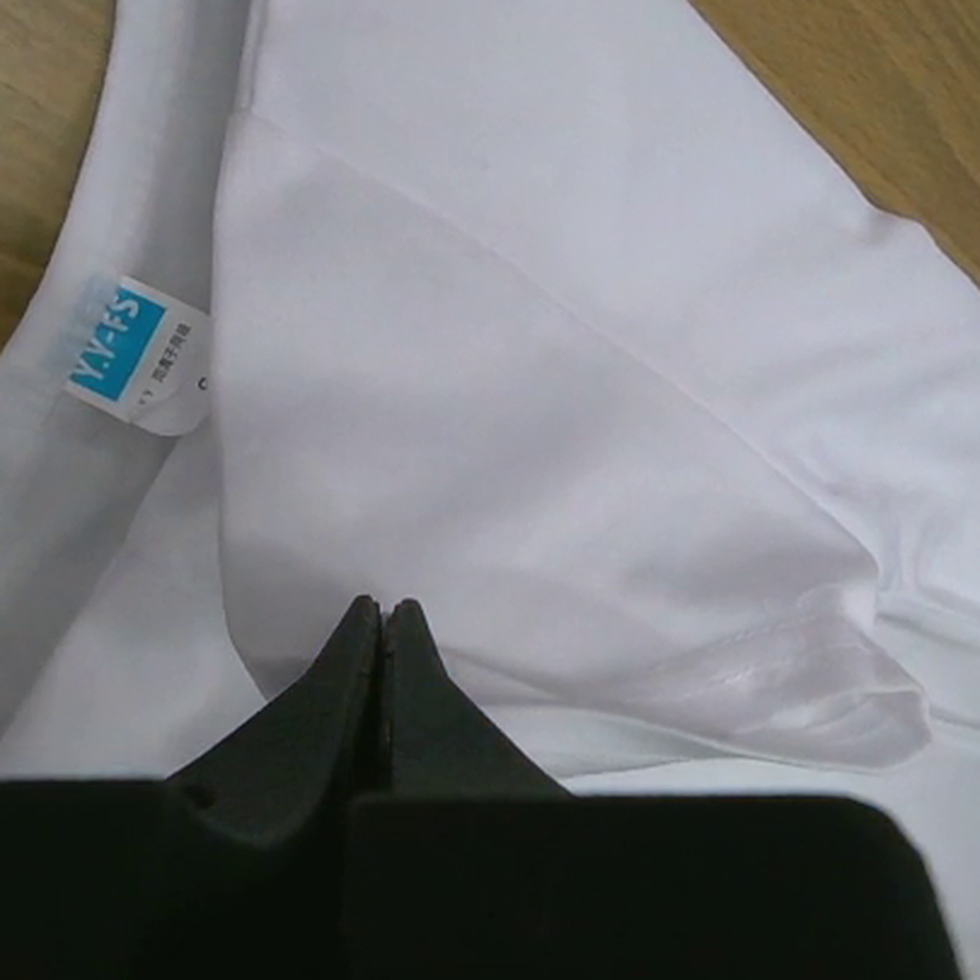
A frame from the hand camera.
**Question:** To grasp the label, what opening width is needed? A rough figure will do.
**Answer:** 1 inch

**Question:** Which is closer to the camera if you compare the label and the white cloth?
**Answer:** the label

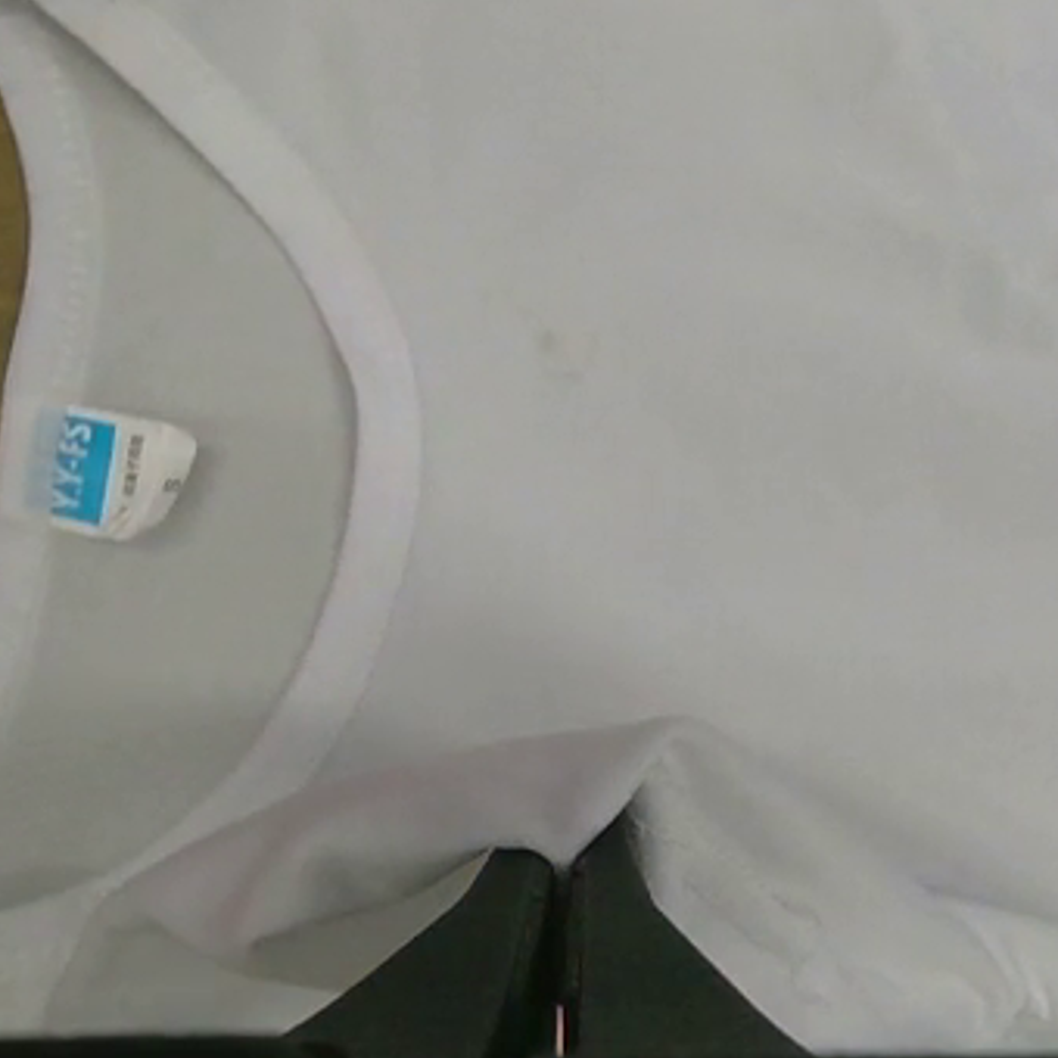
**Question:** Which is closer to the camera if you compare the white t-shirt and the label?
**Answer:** the label

